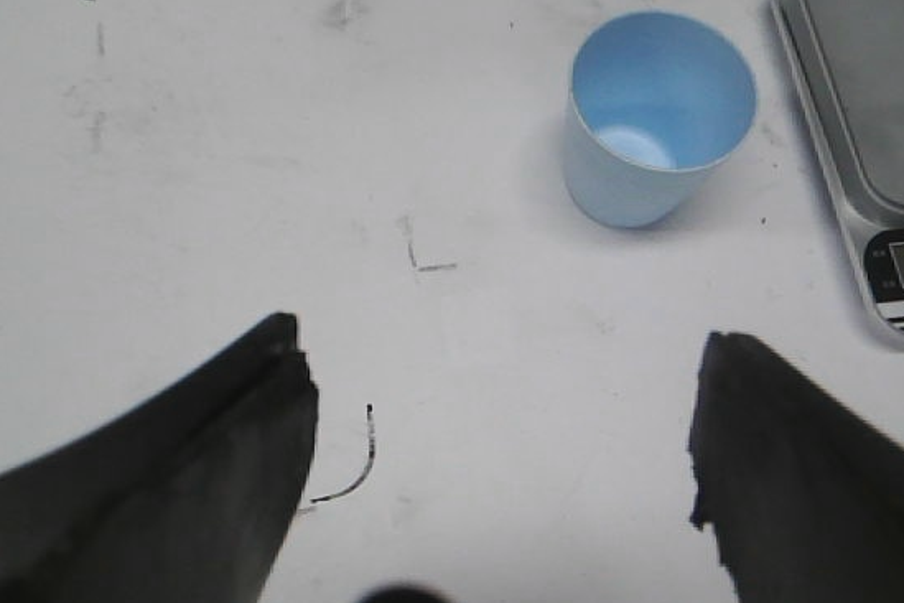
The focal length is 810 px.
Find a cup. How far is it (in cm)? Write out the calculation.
Position in the image: (661, 102)
Edges: (568, 187), (720, 35)
Apparent size = sqrt((720 - 568)^2 + (187 - 35)^2) = 215 px
Physical size: about 9.4 cm
Depth = focal length * physical size / apparent size = 810 * 9.4 / 215 = 35.4 cm
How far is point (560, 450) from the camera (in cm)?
33.4
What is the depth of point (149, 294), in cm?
34.6
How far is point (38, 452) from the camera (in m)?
0.32
